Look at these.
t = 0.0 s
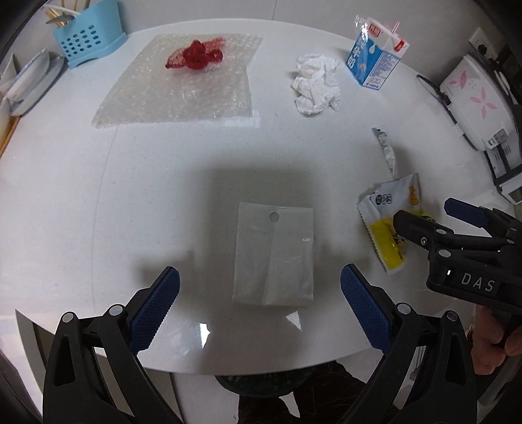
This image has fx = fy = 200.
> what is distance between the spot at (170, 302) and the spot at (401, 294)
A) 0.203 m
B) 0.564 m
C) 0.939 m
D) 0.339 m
A
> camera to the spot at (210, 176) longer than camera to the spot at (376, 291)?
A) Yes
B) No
A
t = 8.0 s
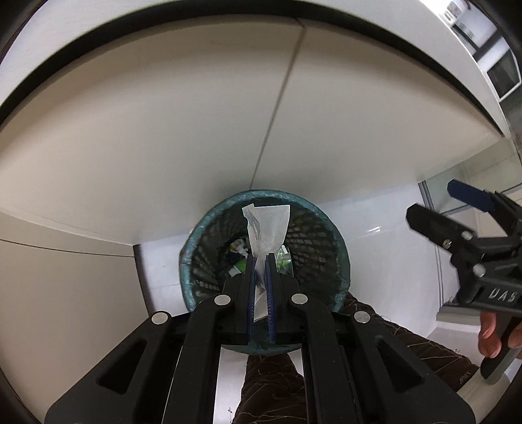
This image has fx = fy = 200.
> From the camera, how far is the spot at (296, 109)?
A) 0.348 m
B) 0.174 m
B
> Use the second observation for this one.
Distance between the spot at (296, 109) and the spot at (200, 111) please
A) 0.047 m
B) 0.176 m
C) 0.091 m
C
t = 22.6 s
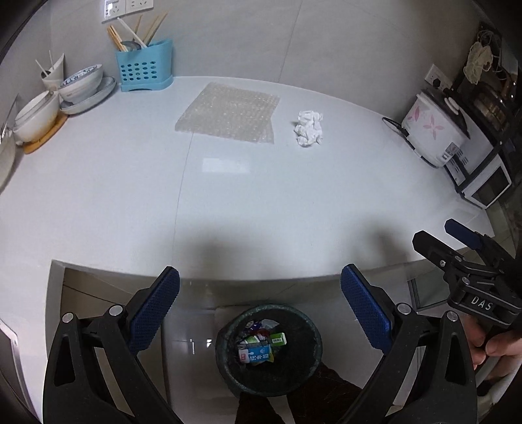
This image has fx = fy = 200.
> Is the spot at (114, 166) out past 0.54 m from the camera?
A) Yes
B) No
B
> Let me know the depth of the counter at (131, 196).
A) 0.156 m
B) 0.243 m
B
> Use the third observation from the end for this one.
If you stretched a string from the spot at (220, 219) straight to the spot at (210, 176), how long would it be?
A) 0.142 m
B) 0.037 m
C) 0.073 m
B
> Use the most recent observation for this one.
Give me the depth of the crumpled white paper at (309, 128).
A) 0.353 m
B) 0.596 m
A
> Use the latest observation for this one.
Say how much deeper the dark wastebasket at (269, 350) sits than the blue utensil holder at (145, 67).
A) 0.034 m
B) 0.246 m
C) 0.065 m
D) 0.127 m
B
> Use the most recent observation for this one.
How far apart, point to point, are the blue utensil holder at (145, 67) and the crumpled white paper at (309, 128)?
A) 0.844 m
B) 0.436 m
B
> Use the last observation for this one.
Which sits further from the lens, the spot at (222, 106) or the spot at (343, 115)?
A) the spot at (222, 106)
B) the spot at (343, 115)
B
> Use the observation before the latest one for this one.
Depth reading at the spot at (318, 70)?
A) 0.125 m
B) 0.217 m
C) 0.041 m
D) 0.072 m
A
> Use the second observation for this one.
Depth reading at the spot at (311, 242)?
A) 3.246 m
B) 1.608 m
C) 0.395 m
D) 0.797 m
C
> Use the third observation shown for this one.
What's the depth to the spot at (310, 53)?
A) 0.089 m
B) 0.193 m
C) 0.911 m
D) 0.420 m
D
